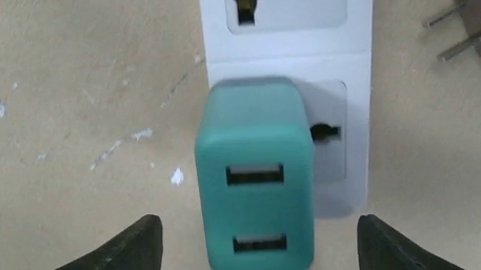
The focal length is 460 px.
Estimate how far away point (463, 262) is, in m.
0.20
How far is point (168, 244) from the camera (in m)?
0.20
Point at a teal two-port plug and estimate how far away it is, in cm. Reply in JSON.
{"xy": [255, 139], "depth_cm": 9.6}
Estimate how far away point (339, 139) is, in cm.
14.5
